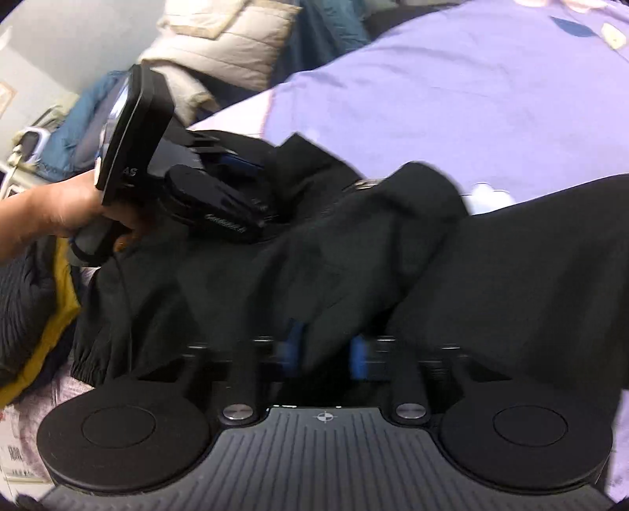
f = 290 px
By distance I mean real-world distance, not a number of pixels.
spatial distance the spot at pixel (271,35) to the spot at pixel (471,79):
48.4 cm
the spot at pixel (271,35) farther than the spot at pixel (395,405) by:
44.4 cm
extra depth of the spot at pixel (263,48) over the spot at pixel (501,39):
31.0 cm
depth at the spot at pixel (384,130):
28.5 cm
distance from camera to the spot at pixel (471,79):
22.9 cm
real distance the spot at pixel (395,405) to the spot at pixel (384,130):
28.5 cm
